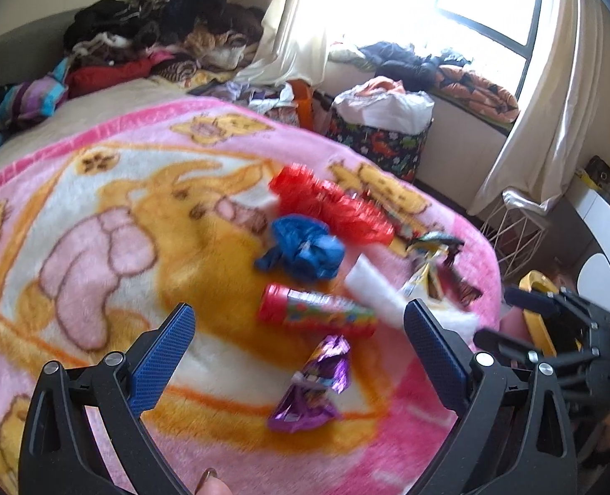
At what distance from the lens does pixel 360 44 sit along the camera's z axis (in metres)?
1.418

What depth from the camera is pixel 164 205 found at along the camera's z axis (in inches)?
10.84

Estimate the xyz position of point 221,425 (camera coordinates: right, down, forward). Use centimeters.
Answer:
(-5.4, 12.1, 13.6)

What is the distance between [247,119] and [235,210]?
38.5 centimetres

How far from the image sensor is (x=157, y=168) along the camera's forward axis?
0.331 m

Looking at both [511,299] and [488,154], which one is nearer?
[511,299]

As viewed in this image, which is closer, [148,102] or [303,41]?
[148,102]

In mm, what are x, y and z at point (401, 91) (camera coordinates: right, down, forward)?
(485, -758, 1032)

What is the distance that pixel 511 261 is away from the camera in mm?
1037

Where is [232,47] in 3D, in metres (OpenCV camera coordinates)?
(-0.436, -1.223, 1.181)

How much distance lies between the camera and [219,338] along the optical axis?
0.183 meters

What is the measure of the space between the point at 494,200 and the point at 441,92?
68.5 cm

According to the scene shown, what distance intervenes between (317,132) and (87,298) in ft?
5.563

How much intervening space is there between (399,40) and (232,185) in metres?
1.845

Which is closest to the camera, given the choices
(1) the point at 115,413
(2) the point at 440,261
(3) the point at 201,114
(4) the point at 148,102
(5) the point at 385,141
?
(1) the point at 115,413

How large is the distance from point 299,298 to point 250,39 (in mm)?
1774

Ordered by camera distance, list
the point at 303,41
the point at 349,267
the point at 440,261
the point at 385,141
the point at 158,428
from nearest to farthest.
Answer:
the point at 158,428 → the point at 349,267 → the point at 440,261 → the point at 385,141 → the point at 303,41

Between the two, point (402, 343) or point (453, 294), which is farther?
point (453, 294)

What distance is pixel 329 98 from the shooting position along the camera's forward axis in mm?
1500

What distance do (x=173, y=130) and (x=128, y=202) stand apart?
27.0 centimetres

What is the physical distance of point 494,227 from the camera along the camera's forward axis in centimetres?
117.3

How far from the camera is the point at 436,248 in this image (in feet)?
0.928

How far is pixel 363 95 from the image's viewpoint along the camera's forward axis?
3.404ft
